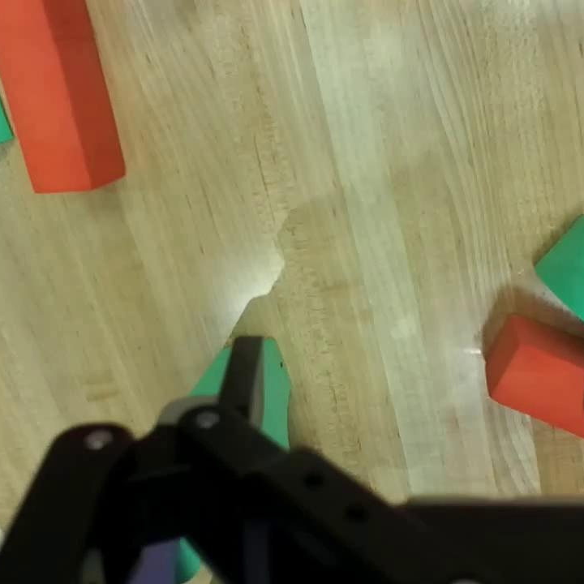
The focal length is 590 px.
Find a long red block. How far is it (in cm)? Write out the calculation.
Location: (36, 29)
Edges: (8, 102), (102, 74)
Size in the image = √((102 - 8)² + (102 - 74)²) = 98 px
Actual size ≈ 5.0 cm
Depth = focal length × actual size / size in the image = 590 × 5.0 / 98 = 30.1 cm
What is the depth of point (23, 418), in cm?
44.3
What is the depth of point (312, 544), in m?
0.08
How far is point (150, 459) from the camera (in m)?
0.11
